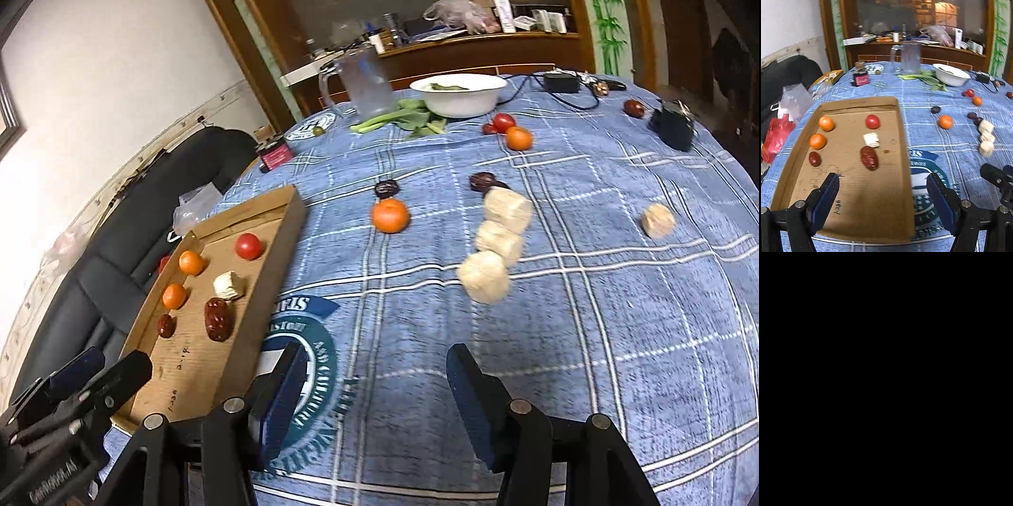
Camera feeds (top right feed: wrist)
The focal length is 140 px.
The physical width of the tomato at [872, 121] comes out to 32 millimetres.
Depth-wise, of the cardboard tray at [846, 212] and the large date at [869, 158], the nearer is the cardboard tray.
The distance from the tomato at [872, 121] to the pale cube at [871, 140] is 58 millimetres.
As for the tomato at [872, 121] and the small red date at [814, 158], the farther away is the tomato.
